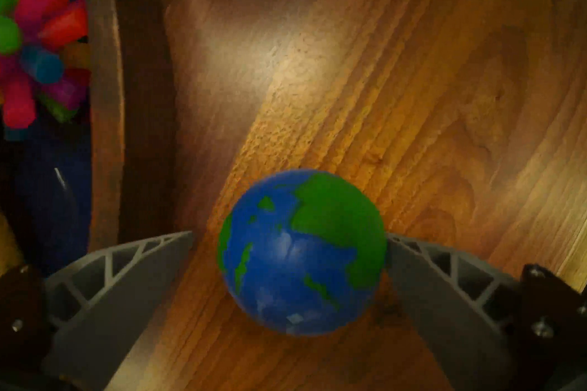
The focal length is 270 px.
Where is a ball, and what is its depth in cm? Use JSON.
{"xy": [302, 239], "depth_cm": 7.7}
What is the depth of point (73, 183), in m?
0.13
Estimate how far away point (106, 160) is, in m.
0.10
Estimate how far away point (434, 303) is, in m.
0.07
